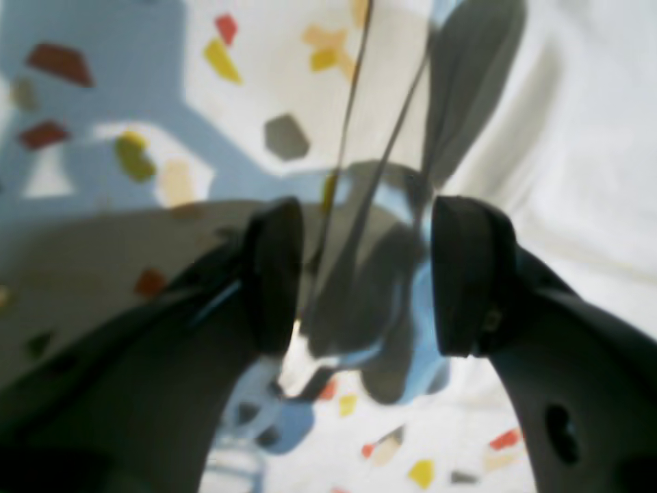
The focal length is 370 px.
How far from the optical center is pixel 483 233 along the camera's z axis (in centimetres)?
8.1

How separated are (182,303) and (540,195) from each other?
0.415ft

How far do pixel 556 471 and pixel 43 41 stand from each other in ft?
0.470

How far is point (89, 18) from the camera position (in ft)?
0.312

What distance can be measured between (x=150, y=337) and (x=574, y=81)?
0.513ft

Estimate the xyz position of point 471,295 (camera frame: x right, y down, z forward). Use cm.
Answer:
(3.2, 1.1, 8.0)

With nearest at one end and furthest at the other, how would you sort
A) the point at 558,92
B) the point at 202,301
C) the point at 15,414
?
the point at 15,414 → the point at 202,301 → the point at 558,92

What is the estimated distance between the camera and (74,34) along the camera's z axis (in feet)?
0.312

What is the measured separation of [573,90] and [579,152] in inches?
0.91

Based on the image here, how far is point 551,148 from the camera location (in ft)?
0.428

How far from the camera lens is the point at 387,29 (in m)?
0.110

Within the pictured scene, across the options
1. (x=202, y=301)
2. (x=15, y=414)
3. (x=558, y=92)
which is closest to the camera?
(x=15, y=414)

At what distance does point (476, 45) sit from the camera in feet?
0.384

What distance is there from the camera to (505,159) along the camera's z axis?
12.5cm

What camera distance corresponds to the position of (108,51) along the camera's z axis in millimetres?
97

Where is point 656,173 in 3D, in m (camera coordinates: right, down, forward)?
(0.141, -0.032, 0.143)

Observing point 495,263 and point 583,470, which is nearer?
point 583,470

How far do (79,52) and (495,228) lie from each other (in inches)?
4.18

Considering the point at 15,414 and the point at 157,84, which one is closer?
the point at 15,414

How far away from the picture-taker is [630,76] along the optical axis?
0.438 feet

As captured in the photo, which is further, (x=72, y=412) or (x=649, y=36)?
(x=649, y=36)

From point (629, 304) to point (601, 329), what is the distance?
5.00 inches

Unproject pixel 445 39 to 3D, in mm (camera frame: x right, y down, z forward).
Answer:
(37, -66, 114)
